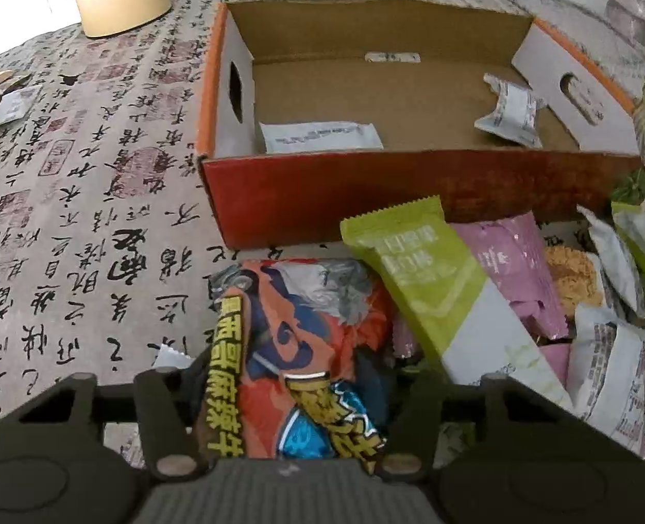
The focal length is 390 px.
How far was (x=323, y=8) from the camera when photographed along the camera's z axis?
0.963 feet

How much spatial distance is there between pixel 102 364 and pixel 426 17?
395 mm

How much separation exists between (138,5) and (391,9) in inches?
13.46

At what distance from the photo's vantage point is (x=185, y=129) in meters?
0.277

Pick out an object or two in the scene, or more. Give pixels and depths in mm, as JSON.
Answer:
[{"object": "cardboard box", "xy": [401, 188], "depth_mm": 185}]

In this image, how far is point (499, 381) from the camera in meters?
0.089

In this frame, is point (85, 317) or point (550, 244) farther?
point (550, 244)

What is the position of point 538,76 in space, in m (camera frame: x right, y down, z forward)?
(0.227, -0.189, 0.320)

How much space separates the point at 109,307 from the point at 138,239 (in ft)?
0.158

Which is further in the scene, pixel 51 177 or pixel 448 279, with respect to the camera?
pixel 51 177

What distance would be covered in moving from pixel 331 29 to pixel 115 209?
25.0cm

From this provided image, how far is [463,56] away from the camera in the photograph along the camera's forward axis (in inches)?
13.72

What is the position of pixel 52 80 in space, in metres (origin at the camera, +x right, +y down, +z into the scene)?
(-0.316, -0.218, 0.337)

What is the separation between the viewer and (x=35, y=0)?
1566 millimetres

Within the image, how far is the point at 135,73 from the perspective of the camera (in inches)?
13.13

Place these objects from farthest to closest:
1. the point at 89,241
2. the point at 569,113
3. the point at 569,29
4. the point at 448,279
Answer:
the point at 569,29 → the point at 569,113 → the point at 89,241 → the point at 448,279

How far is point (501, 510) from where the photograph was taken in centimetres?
4.5

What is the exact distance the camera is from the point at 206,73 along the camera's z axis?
0.650 ft
